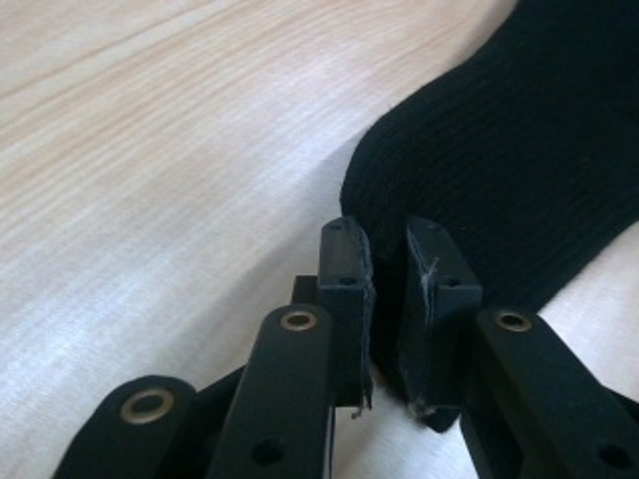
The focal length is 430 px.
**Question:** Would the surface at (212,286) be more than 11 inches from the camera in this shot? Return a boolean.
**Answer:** False

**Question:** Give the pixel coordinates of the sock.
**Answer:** (556,150)

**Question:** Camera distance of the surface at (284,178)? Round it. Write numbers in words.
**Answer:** Five inches

